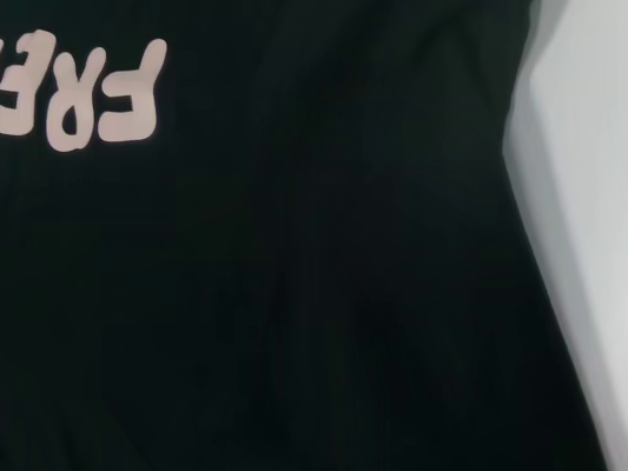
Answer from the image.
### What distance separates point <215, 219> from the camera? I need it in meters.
Estimated at 0.282 m.

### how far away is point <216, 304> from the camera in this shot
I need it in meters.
Estimated at 0.273 m.

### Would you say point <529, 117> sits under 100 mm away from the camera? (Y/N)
N

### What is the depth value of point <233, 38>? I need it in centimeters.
Roughly 29.6 cm.

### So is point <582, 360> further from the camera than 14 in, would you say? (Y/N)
N

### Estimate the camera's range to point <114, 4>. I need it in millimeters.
Approximately 340 mm.

